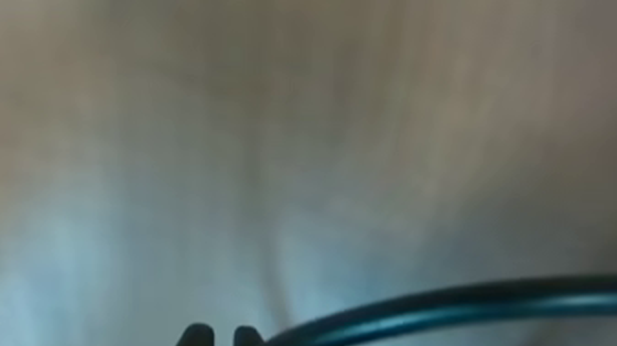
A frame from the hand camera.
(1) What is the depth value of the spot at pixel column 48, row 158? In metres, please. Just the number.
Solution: 0.119
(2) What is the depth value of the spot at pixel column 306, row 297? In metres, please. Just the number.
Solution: 0.138
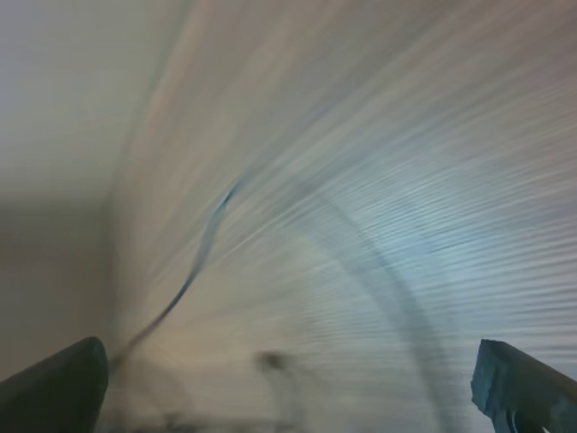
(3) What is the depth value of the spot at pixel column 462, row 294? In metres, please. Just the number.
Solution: 0.172
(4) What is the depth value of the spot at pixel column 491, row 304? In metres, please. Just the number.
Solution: 0.161
